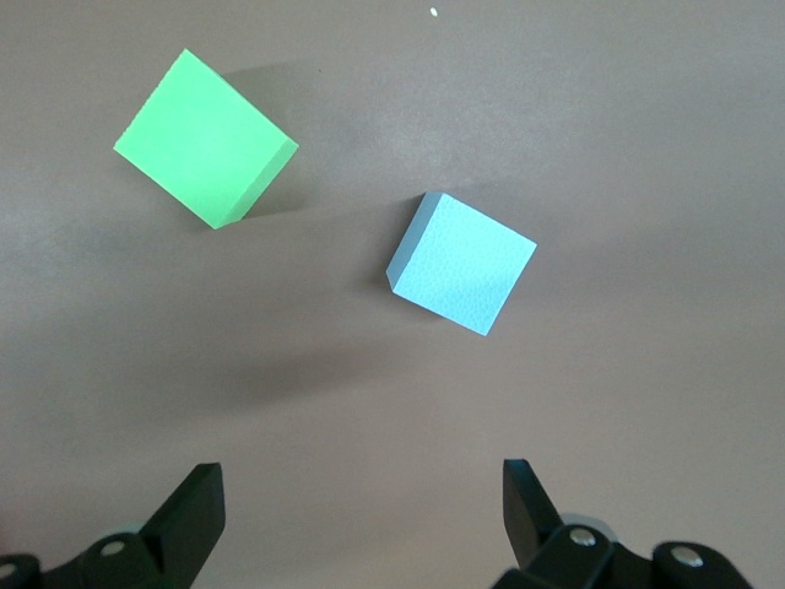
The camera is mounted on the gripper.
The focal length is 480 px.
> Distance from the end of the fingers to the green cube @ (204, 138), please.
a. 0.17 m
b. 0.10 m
a
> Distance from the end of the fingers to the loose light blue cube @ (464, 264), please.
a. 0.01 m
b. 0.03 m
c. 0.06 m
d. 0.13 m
d
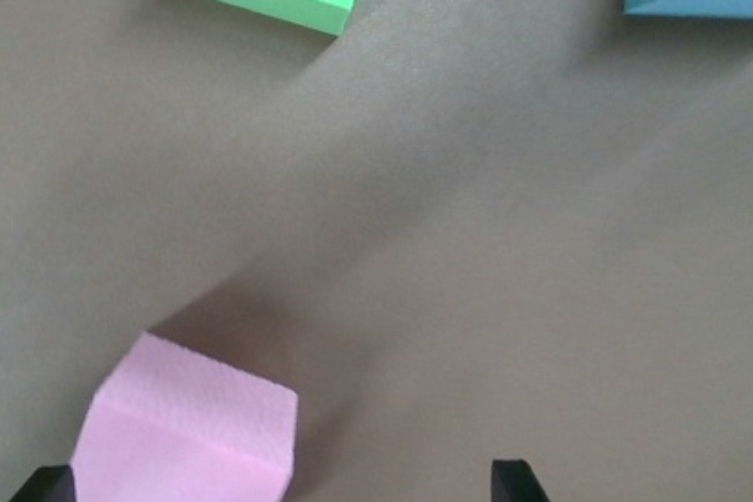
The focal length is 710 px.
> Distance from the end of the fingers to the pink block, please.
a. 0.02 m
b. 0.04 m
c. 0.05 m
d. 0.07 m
c
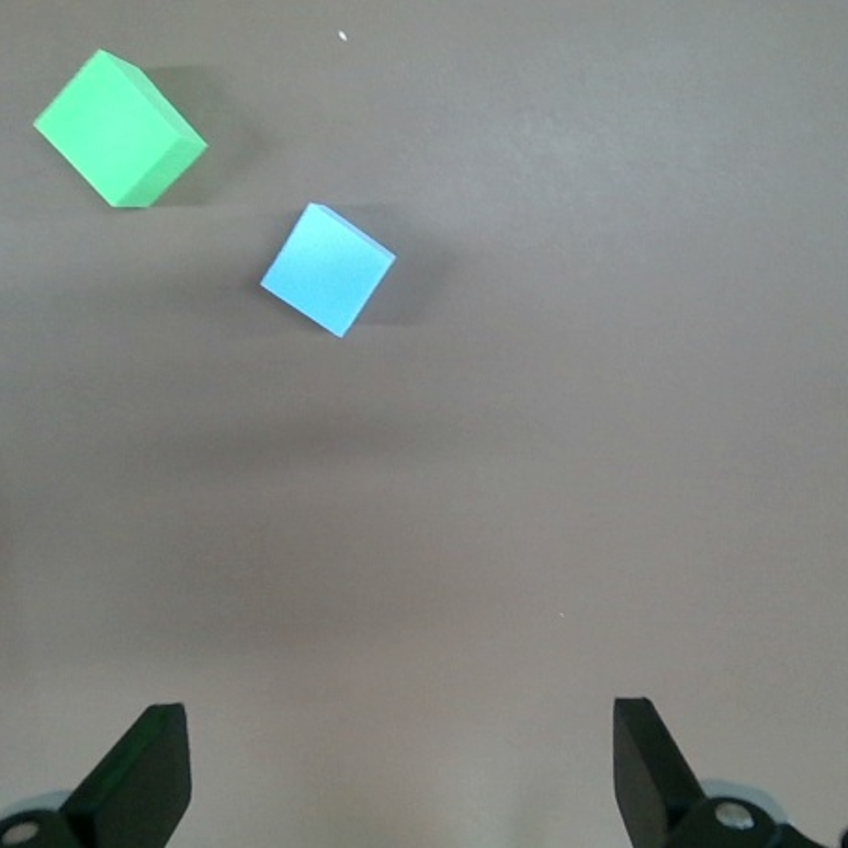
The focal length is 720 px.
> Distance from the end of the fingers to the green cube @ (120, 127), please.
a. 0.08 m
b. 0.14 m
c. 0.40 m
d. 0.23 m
c
